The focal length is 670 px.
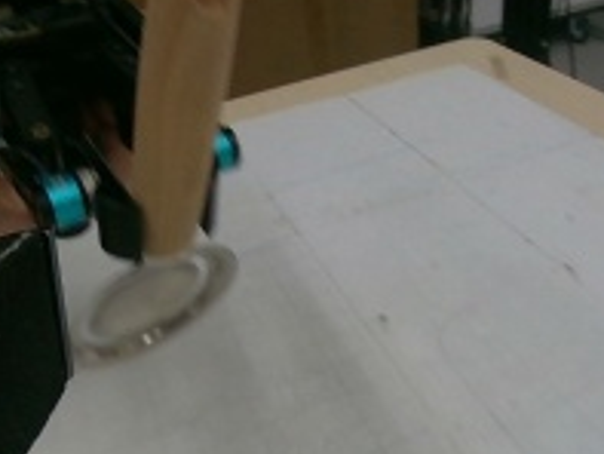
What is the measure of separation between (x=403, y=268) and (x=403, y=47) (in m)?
1.822

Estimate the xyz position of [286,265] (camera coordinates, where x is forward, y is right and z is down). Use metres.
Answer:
(0.434, -0.010, 0.025)

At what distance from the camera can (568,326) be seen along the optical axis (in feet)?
1.188

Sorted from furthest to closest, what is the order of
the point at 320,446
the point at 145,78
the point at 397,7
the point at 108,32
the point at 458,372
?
the point at 397,7 > the point at 458,372 > the point at 320,446 > the point at 108,32 > the point at 145,78

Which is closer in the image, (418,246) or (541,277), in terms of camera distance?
(541,277)

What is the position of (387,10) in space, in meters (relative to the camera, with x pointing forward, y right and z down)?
(2.033, 0.263, -0.662)

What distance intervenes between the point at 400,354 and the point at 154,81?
250mm

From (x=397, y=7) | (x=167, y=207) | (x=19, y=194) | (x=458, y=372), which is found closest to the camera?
(x=167, y=207)

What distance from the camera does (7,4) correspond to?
0.791 feet

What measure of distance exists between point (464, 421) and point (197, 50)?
243mm

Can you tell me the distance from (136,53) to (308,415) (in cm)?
19.1

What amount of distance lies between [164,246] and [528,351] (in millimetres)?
234

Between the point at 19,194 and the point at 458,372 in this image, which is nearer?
the point at 19,194

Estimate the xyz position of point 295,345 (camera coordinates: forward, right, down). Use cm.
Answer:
(37.4, -0.3, 6.6)

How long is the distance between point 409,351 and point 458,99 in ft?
1.044

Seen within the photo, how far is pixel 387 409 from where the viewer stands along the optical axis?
0.331m

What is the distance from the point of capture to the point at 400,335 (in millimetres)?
371

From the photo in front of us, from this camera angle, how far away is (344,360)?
36.1cm

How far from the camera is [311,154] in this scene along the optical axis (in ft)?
1.821

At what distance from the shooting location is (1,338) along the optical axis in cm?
7.5

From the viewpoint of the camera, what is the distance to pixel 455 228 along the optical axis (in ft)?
1.467

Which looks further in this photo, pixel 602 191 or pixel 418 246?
pixel 602 191

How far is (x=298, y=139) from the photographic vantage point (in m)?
0.578
